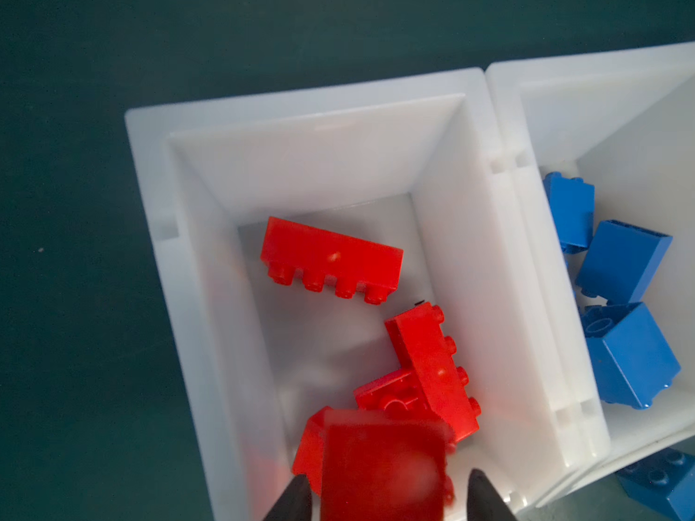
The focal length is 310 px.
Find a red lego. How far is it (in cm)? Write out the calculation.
Pixel: (316, 254)
Edge pixels: (262, 247), (398, 281)
Size in pixels = √((398 - 262)² + (281 - 247)²) = 140 px
Real size ≈ 6.5 cm
Distance from the camera = focal length · real size / size in pixels = 310 · 6.5 / 140 = 14.4 cm
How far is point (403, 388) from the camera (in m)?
0.16
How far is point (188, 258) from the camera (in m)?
0.10
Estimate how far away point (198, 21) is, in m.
0.18
